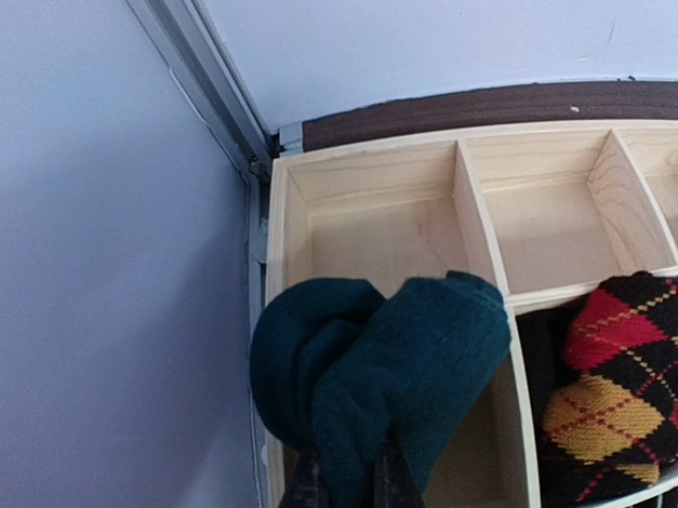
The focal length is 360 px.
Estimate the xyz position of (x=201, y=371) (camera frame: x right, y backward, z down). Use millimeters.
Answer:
(-73, -177, 62)

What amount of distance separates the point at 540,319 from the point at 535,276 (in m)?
0.052

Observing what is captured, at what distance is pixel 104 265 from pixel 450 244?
0.533ft

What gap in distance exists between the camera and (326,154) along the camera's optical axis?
171 mm

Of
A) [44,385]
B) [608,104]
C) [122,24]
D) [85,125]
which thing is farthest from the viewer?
[608,104]

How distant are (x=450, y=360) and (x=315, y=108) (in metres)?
0.236

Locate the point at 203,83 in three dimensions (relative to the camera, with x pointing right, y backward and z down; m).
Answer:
(-0.089, -0.210, -0.112)

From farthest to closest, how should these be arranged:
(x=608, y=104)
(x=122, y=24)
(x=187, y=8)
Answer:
(x=608, y=104), (x=187, y=8), (x=122, y=24)

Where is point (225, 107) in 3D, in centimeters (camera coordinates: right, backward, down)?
(-7.9, -23.0, -10.1)

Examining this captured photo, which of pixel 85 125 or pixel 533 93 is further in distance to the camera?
pixel 533 93

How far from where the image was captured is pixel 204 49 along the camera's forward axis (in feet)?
0.625

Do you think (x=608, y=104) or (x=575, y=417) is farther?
(x=608, y=104)

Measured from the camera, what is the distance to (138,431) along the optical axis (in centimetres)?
11.9

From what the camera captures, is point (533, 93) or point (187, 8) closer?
point (187, 8)

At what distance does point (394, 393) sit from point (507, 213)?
0.144 meters

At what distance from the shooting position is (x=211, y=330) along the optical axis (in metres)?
0.196

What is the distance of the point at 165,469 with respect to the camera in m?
0.126

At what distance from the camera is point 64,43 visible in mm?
103

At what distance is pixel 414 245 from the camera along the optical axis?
188 millimetres

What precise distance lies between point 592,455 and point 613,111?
0.804 feet

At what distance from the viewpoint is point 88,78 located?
0.120m

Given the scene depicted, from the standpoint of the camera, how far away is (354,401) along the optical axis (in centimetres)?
7.7

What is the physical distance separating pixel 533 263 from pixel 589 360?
0.075 meters
